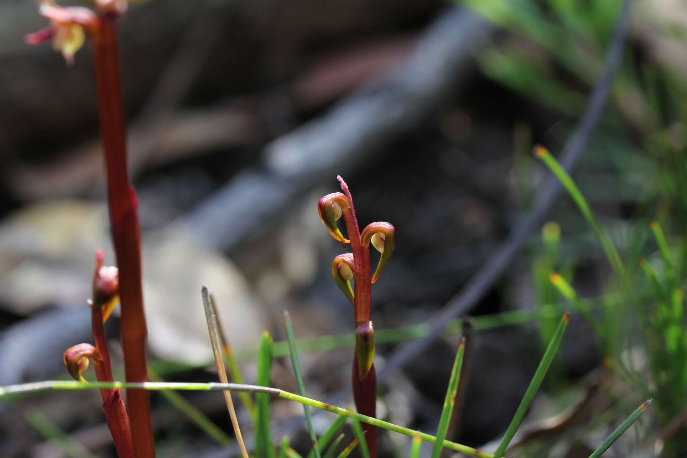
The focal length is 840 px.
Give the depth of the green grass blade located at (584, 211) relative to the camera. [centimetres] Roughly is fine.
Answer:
Around 13 cm.
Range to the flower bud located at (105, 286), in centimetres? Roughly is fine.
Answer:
Around 9 cm.
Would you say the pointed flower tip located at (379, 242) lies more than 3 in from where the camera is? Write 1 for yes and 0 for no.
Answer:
1
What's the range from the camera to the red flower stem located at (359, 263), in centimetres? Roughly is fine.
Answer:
Around 10 cm.
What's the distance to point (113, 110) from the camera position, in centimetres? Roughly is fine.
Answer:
Around 9 cm.
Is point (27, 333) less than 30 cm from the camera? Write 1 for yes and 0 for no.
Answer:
1
